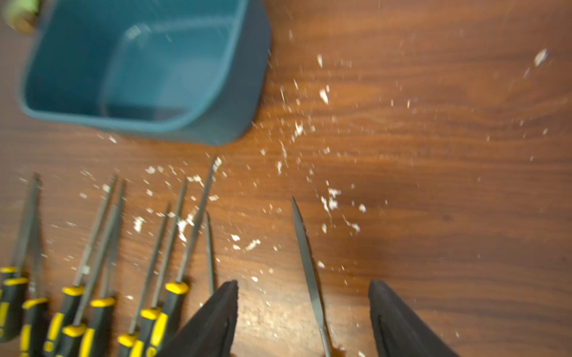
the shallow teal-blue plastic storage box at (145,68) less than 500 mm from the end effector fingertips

Yes

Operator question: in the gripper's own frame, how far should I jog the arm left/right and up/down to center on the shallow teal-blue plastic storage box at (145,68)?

Left 199 mm, up 91 mm

